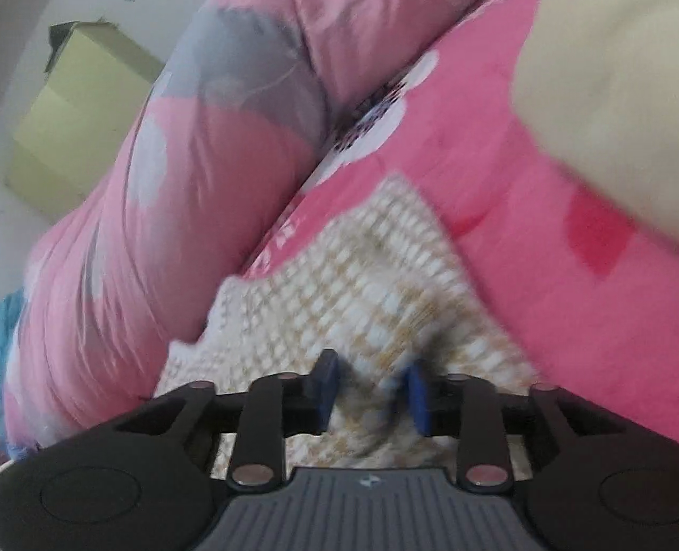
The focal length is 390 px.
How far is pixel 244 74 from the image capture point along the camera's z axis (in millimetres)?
408

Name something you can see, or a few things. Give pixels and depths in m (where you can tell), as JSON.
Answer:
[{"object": "knit garment", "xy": [363, 282]}, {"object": "yellow-green cabinet", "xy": [76, 118], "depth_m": 1.658}]

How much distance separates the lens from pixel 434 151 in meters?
0.282

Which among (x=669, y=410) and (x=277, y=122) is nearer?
(x=669, y=410)

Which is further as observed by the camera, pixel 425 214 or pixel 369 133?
pixel 369 133

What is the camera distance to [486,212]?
20.1cm

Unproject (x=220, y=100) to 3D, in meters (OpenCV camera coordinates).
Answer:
(-0.138, -0.199, 0.406)

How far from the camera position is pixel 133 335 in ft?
1.475

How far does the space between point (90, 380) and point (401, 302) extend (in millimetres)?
496

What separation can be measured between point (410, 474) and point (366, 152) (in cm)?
37.1

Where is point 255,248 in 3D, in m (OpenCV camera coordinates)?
(-0.104, -0.033, 0.481)

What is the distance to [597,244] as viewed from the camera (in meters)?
0.135

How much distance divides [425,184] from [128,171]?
0.380 m

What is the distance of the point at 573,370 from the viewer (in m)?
0.118

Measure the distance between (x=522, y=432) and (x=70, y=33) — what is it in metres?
2.398

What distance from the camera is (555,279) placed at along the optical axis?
144mm

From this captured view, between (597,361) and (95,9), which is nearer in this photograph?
(597,361)

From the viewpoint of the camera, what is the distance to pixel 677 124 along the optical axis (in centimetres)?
7.8
